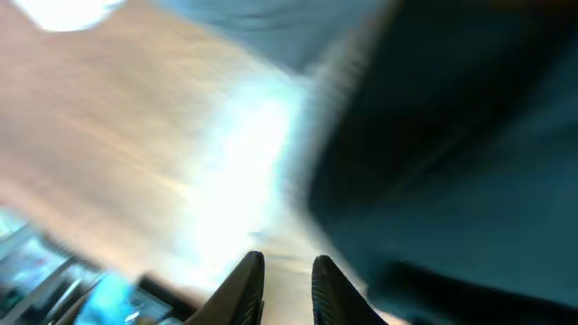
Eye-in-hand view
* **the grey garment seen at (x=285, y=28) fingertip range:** 11.3 centimetres.
